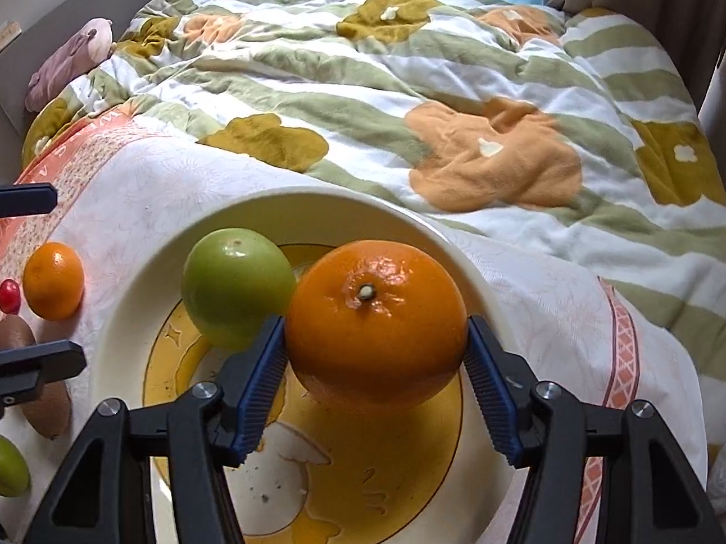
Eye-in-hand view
Input: Suppose the green apple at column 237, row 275 stays put and the small orange fruit at column 377, row 315 gets nudged toward it. Seen from the camera, does the small orange fruit at column 377, row 315 slide right or left?
Output: left
Input: Shifting the green apple which way, right or left in the camera view, would widen the horizontal gap between it and the small orange fruit at column 377, row 315?
Output: left
